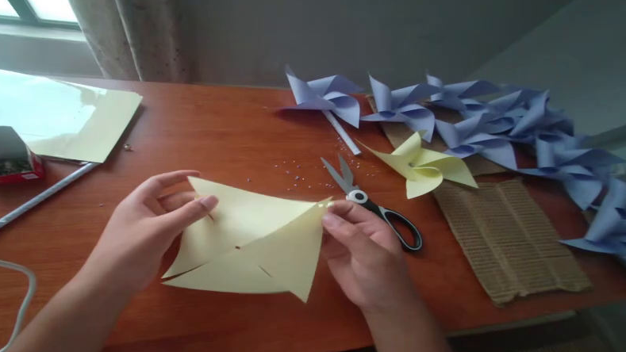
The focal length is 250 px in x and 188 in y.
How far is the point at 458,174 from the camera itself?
1.440ft

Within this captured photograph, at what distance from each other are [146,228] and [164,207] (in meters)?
0.054

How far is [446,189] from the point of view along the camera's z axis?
1.438 ft

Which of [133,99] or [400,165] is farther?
[400,165]

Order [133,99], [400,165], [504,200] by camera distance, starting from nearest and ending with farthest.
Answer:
1. [133,99]
2. [400,165]
3. [504,200]

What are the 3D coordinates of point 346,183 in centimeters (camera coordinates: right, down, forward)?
(4.2, 1.4, 36.9)

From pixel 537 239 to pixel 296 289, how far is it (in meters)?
0.407

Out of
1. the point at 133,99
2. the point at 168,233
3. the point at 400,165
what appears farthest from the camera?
the point at 400,165

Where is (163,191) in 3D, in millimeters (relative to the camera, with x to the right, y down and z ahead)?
(-146, 19, 220)

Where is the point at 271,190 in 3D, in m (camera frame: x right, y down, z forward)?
(-0.054, 0.024, 0.325)

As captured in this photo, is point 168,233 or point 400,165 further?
point 400,165

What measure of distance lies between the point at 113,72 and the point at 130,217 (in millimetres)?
1210

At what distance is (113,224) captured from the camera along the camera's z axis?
16.3 centimetres

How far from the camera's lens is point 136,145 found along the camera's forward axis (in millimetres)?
290

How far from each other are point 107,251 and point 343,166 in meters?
0.315

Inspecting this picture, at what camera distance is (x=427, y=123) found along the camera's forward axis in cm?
49.1

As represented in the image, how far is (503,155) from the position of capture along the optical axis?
0.504 metres

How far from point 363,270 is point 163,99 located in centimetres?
38.5

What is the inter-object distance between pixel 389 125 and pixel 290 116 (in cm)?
17.6

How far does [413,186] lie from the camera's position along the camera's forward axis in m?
0.391

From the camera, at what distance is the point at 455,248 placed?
1.256 ft

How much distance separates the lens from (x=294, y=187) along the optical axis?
0.342 m

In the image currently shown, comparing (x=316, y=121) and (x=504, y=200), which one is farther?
(x=504, y=200)
